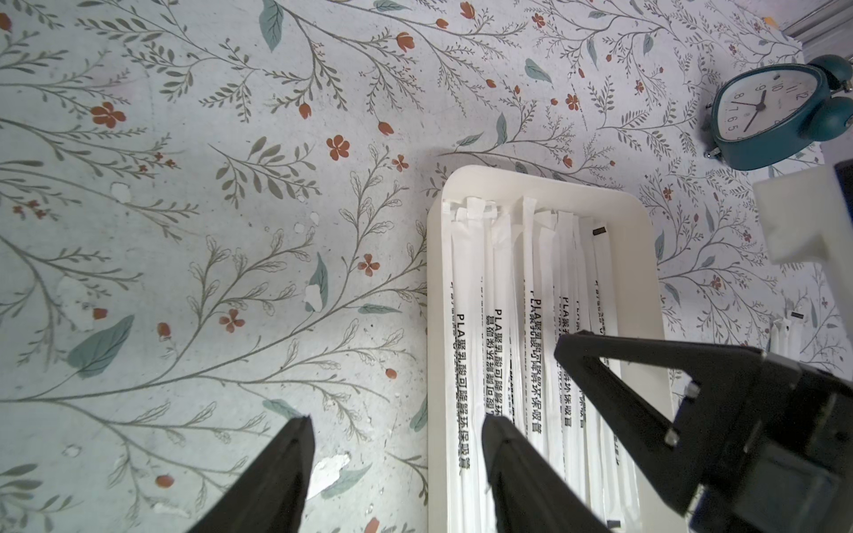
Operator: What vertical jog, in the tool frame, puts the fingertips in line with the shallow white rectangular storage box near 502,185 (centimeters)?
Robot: up: 4.0
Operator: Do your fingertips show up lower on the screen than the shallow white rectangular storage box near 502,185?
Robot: yes
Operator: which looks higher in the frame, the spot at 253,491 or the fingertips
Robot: the fingertips
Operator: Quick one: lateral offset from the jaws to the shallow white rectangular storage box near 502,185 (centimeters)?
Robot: right: 6.4
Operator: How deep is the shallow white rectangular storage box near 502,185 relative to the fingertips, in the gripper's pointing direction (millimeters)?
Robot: 146
